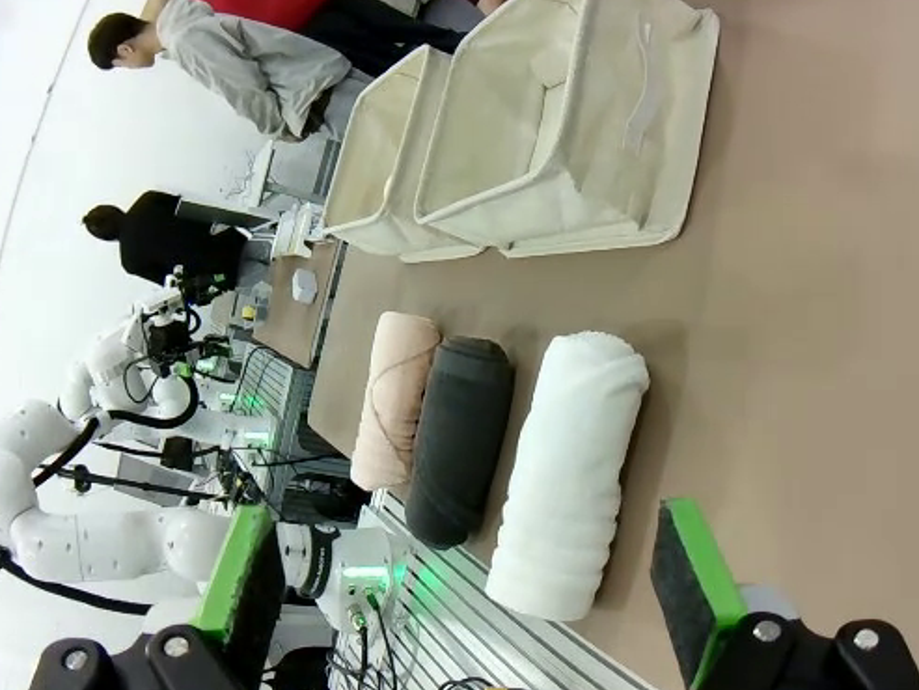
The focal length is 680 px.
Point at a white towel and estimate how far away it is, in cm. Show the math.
Pixel: (593, 381)
Opposite edges: (537, 616), (601, 334)
Span in the image = √((601 − 537)² + (616 − 334)²) = 289 px
True span ≈ 21.1 cm
Distance from the camera = focal length × true span ÷ span in the image = 680 × 21.1 ÷ 289 = 49.6 cm
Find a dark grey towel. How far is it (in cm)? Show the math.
Pixel: (468, 390)
Opposite edges: (439, 547), (479, 340)
Span in the image = √((479 − 439)² + (547 − 340)²) = 211 px
True span ≈ 20.7 cm
Distance from the camera = focal length × true span ÷ span in the image = 680 × 20.7 ÷ 211 = 66.7 cm
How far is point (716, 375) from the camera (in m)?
0.45
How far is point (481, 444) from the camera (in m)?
0.64
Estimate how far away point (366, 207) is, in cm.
98.1
